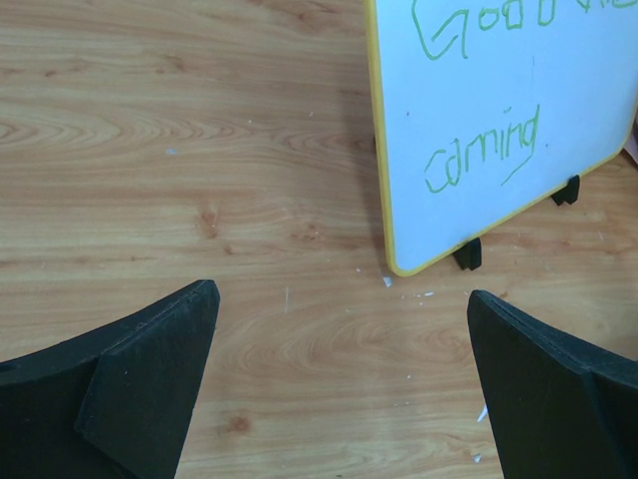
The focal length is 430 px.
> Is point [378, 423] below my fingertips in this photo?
Yes
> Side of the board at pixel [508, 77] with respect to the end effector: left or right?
Right
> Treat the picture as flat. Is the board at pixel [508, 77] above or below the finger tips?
Above
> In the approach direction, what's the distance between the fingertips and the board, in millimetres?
235 mm
